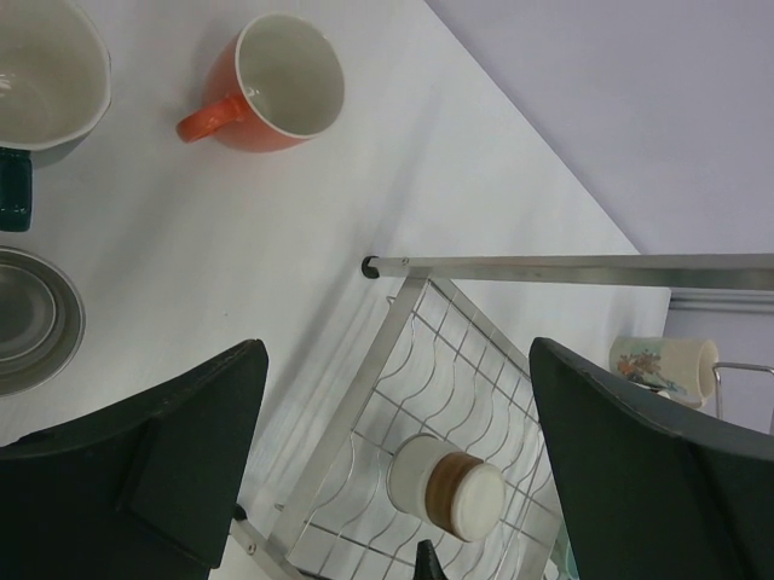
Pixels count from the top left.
1. For someone standing behind the camera and facing the same way, is the mug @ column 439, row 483 to their left or right of the orange cup?
right
2. If a person described the orange cup as being to the left of the mug here, did they get it right?
yes
3. Which of the mug or the orange cup has the larger y coordinate if y increases downward in the image?
the mug
